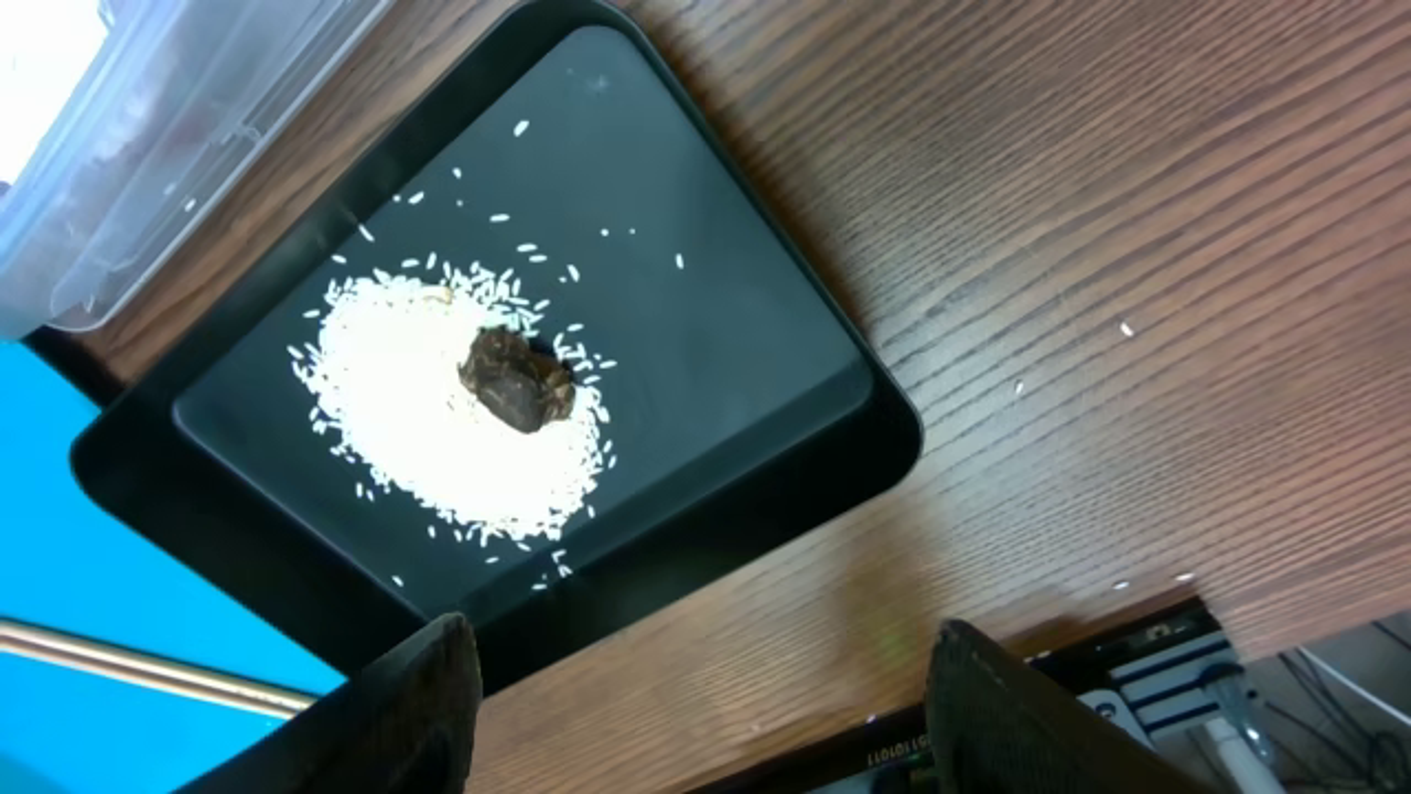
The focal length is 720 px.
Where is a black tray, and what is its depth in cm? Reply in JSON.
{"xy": [781, 440], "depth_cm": 28.9}
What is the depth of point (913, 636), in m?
0.34
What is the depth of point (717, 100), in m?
0.23
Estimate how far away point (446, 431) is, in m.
0.29
